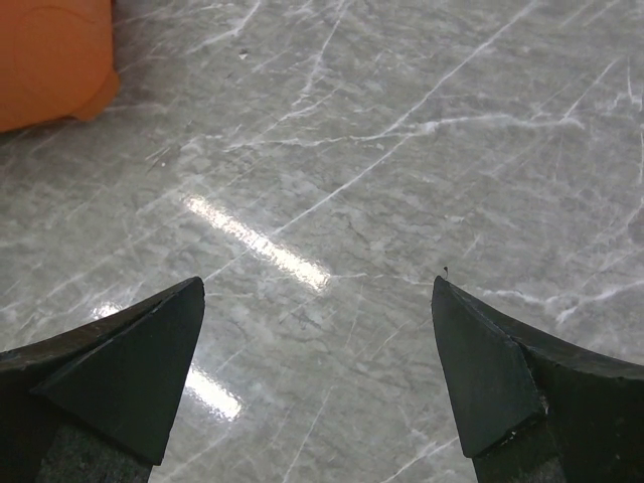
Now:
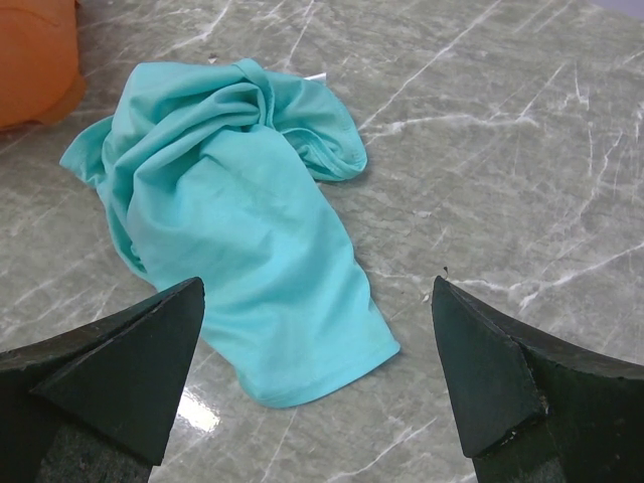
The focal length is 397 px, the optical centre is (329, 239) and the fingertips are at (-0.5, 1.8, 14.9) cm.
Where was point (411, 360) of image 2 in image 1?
[437, 372]
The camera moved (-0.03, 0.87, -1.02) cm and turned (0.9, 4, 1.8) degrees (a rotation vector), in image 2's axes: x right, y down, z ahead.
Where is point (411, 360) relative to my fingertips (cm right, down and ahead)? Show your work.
Same point in image 1: (437, 372)
Lens distortion: small
Corrected for the turn = (437, 372) rotated by (-0.9, -4, -1.8) degrees = (412, 374)
Disparity in y = 374 - 360 = 14 px
Pixels from centre = 374 - 239 = 135 px
Depth = (focal length × move down - pixels from centre × move ahead) / disparity = (397 × 0.87 - 135 × (-1.02)) / 14 = (345.39 - (-137.7)) / 14 = 483.09 / 14 = 34.5 cm
Right of the camera = (x - centre x) × depth / focal length = (411 - 329) × 34.5 / 397 = 7.1 cm
Down from the camera = (y - centre y) × depth / focal length = (360 - 239) × 34.5 / 397 = 10.5 cm
From the fingertips = (right, down, depth) - fingertips = (7.1, 10.5, 34.5) - (-0.5, 1.8, 14.9) = (7.6, 8.7, 19.6) cm
Between the fingers? no
